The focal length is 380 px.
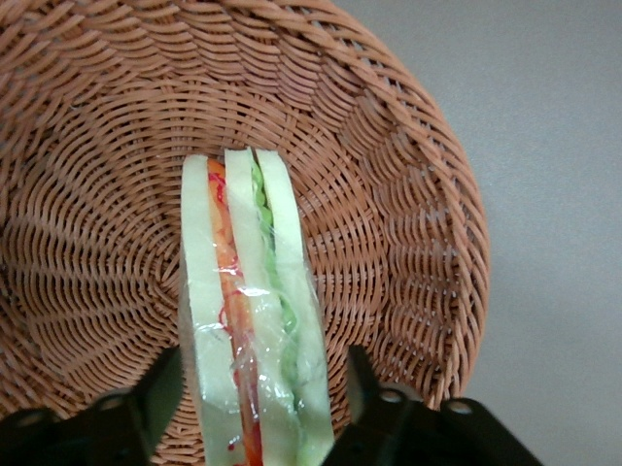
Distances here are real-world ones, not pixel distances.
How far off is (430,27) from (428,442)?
20.0 cm

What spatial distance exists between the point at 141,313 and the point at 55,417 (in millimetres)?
115

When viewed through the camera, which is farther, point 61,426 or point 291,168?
point 291,168

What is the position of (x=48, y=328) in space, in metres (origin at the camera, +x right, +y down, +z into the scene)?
(-0.157, 0.054, 0.221)

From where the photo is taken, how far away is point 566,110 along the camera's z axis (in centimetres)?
21.6

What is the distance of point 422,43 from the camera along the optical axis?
20.4cm

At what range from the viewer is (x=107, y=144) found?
0.644 feet

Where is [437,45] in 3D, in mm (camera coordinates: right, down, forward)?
(68, -106, 205)

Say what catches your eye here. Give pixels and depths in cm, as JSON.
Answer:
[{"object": "sandwich", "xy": [256, 321], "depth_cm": 13.7}, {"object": "basket", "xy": [409, 194], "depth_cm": 18.3}]

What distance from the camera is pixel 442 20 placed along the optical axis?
202 millimetres

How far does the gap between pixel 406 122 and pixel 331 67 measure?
0.04 m

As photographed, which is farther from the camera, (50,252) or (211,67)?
(50,252)

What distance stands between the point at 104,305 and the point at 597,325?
0.31 metres

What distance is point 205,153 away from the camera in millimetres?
200

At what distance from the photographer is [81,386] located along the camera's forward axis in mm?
229

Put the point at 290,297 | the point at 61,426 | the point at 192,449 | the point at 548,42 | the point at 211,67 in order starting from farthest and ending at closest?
1. the point at 192,449
2. the point at 548,42
3. the point at 211,67
4. the point at 290,297
5. the point at 61,426

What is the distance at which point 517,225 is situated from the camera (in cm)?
23.0

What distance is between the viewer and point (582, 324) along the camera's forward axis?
0.812 ft
